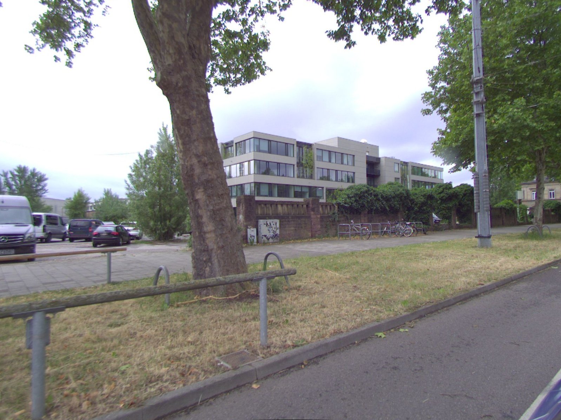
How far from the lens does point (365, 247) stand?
1497 cm

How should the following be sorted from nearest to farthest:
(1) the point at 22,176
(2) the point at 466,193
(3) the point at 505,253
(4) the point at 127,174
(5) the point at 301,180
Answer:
(3) the point at 505,253, (4) the point at 127,174, (2) the point at 466,193, (1) the point at 22,176, (5) the point at 301,180

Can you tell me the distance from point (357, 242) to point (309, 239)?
10.3 feet

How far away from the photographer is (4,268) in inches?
429

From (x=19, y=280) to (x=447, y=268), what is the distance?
1046 centimetres

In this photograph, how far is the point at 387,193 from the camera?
24859mm

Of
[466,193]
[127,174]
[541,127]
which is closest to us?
[541,127]

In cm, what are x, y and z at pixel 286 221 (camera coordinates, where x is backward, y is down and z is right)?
(-1917, 59, 38)

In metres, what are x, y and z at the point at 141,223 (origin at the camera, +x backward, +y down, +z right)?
(-28.13, 1.00, -11.02)

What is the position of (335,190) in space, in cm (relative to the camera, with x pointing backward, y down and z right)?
(-7290, -391, 1165)

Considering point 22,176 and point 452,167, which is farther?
point 22,176

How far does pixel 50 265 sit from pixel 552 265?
15072 millimetres

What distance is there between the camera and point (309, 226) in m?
20.2

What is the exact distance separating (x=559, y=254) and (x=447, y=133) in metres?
12.1

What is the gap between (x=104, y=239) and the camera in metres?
23.2

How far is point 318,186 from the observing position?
69.9 metres

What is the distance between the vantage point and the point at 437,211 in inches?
1320

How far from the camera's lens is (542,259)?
32.5 ft

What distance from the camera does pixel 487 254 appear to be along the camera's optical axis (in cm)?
1142

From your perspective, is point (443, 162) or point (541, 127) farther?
point (443, 162)

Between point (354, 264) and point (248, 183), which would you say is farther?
point (248, 183)

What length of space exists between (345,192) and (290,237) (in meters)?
5.97

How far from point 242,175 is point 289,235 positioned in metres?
44.4
